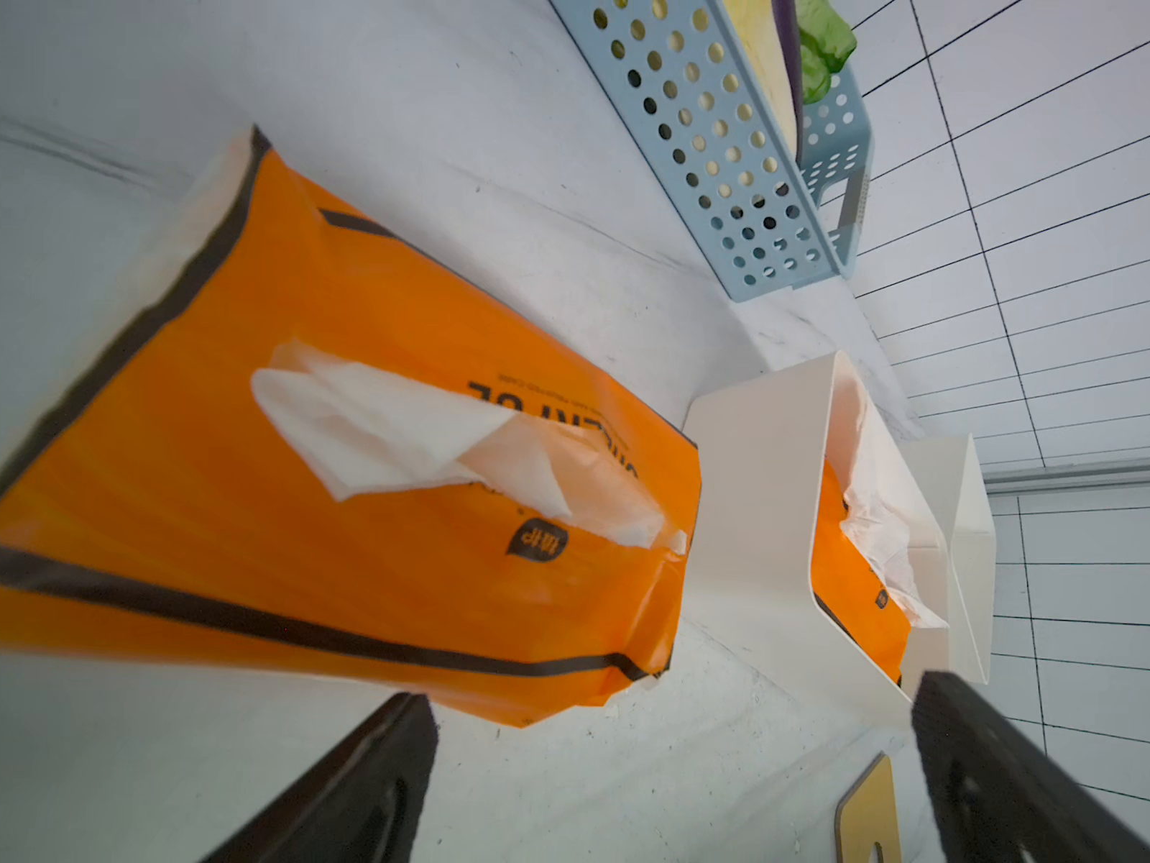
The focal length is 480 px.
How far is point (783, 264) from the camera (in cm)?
31.7
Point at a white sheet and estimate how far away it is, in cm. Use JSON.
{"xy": [394, 440], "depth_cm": 9.1}
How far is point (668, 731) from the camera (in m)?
0.25
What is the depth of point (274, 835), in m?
0.06
